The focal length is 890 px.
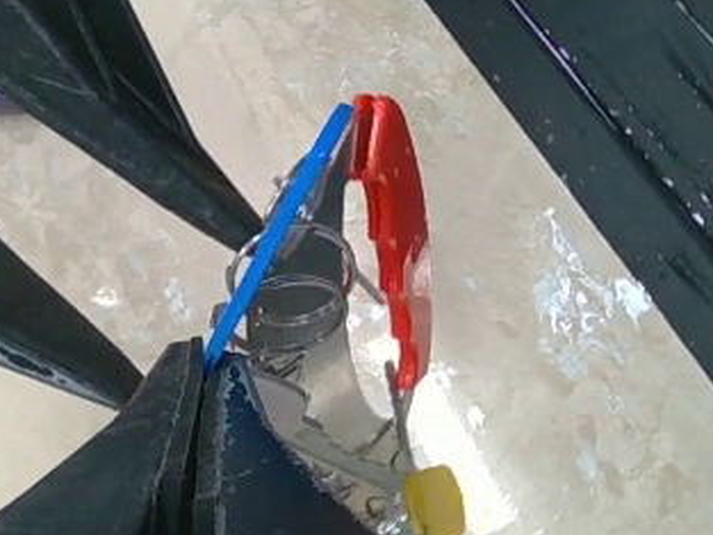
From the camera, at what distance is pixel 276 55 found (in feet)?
1.813

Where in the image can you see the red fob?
(392,237)

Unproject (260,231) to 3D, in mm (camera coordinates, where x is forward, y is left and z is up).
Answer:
(174, 19, 7)

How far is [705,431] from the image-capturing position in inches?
18.01

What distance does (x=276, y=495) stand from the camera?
0.291ft

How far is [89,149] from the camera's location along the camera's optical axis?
0.507ft

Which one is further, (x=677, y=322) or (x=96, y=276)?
(x=96, y=276)

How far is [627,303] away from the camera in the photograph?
47.6 cm

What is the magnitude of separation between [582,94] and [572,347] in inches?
5.44

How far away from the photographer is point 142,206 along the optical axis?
562mm

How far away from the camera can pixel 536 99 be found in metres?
0.505

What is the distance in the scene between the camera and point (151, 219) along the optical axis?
1.832 feet

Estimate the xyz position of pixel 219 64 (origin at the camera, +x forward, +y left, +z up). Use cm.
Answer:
(56.3, 8.9, 13.1)

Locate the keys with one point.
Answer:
(315,408)

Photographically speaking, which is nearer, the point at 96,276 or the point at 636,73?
the point at 636,73

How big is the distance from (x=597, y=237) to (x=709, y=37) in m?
0.119

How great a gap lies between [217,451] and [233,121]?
471 mm

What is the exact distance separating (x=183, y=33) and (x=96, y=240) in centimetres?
14.9

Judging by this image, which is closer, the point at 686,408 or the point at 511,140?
the point at 686,408
